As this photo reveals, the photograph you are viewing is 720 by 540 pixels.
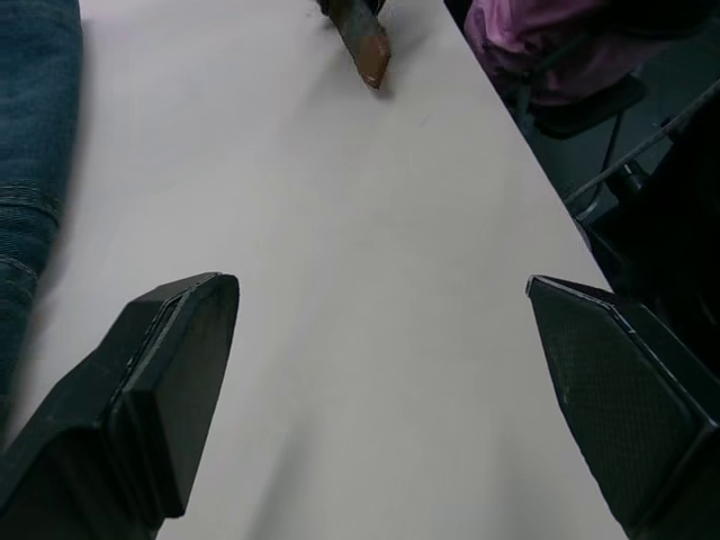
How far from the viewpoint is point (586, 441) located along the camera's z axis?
0.08 meters

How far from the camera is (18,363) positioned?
0.19 meters

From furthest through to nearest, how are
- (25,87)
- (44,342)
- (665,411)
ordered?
(25,87)
(44,342)
(665,411)

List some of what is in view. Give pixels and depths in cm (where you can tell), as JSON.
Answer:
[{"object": "denim shorts", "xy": [33, 169], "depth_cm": 22.6}, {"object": "braided belt", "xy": [362, 44]}]

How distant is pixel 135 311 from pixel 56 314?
17.1 cm

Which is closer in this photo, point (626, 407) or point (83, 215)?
point (626, 407)

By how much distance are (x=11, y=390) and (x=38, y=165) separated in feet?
0.39

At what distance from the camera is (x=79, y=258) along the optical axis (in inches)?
8.78

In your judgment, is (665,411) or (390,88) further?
(390,88)

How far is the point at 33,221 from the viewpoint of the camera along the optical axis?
0.693ft

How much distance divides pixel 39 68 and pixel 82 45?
4.6 centimetres

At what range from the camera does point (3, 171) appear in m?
0.22

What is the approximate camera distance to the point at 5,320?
0.593 feet

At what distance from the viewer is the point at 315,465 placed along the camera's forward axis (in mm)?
164

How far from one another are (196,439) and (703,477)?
7.4 cm

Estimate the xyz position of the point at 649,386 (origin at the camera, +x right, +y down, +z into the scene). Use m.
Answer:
(0.041, 0.017, 0.063)

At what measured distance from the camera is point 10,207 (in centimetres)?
20.9

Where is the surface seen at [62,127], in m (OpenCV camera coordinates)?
(-0.174, -0.083, 0.255)
